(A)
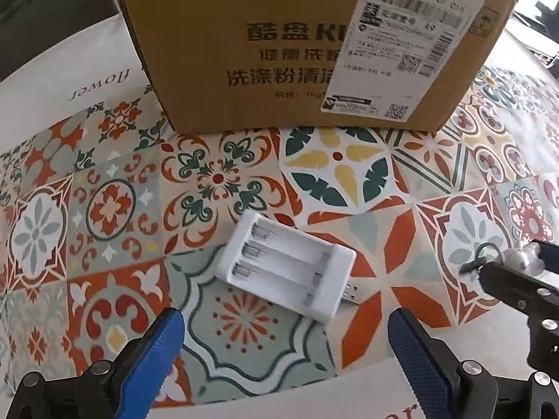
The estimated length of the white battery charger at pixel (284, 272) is 7.6 cm.
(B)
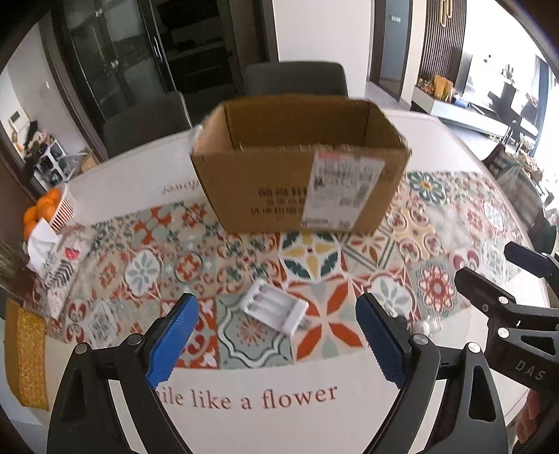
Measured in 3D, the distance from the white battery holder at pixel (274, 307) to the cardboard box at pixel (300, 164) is 17.3 cm.
